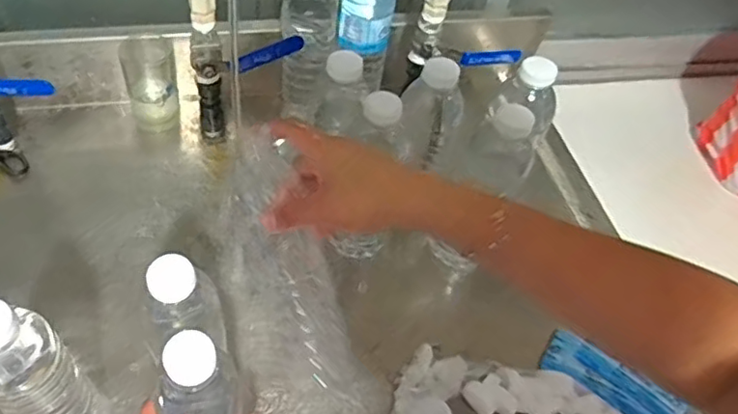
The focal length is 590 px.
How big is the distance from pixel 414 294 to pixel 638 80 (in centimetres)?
55.5

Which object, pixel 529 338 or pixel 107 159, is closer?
pixel 529 338

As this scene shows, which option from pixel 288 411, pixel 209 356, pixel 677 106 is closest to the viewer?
pixel 209 356

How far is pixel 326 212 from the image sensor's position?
0.410 m

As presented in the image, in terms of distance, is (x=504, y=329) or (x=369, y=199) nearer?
(x=369, y=199)

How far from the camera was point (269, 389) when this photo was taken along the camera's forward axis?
1.799 ft

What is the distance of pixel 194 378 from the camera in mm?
343

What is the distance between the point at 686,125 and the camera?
0.937 m

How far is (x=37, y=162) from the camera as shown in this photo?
0.665m

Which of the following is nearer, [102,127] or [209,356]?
[209,356]

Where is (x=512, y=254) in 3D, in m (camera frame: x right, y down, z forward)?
(0.092, 0.031, 0.410)

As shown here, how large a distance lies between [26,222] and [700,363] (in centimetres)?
65.3

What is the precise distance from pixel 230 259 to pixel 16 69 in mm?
355

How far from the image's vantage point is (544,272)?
16.10 inches

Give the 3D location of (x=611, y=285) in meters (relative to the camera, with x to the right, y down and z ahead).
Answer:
(0.148, 0.049, 0.395)

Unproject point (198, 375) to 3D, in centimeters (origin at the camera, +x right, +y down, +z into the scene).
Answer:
(-10.2, 10.1, 34.4)

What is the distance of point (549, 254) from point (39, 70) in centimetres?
61.6

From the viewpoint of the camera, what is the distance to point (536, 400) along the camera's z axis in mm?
553

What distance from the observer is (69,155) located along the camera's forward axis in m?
0.679

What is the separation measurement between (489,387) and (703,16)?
0.907 metres

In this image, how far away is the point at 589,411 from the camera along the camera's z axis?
1.817 feet

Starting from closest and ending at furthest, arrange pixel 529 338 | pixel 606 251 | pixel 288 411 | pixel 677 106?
pixel 606 251, pixel 288 411, pixel 529 338, pixel 677 106

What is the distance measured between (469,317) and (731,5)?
86.9 cm
